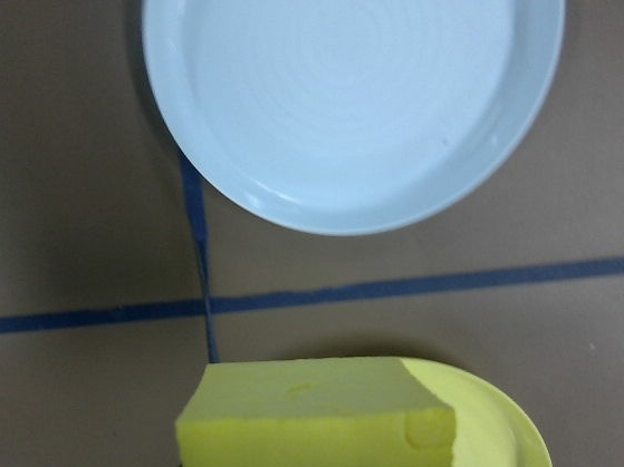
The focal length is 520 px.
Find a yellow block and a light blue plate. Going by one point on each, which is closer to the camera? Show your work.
Yellow block: at (323, 446), depth: about 12.3 cm
Light blue plate: at (342, 117), depth: about 25.7 cm
Compare the depths: 12.3 < 25.7
Closer to the camera: yellow block
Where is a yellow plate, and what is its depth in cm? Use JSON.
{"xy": [501, 450], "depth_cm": 29.8}
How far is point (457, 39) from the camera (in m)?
0.246
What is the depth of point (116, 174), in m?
0.272
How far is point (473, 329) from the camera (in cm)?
28.7
